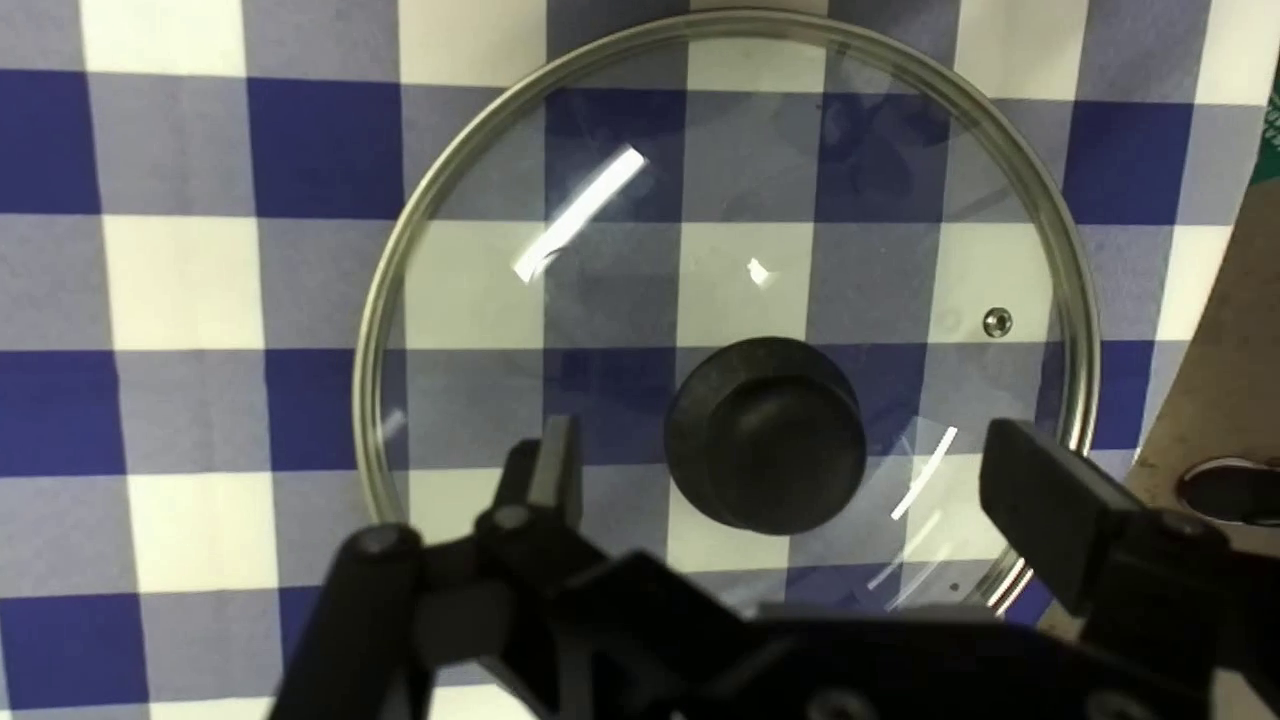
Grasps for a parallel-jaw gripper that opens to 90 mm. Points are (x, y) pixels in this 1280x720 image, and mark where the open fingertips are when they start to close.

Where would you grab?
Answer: [[650, 507], [852, 334]]

